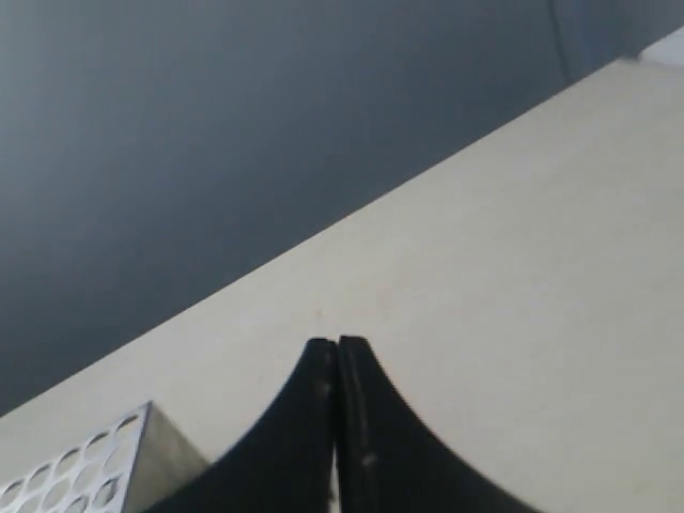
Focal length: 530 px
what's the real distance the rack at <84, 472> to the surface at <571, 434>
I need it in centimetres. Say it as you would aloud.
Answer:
Thirty-two centimetres
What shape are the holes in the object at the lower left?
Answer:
The holes are round.
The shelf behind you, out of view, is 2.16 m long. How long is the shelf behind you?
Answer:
The shelf behind you is 2.16 m long.
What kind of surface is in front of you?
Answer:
It is a plain, pale beige flat surface.
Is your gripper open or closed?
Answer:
The gripper looks closed, with its dark fingers nearly touching.
